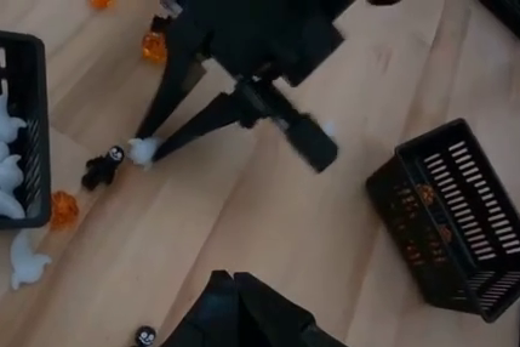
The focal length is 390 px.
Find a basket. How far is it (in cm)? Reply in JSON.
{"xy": [441, 202], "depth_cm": 39.4}
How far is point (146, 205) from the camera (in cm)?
27.7
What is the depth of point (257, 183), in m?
0.320
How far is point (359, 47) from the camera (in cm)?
42.3
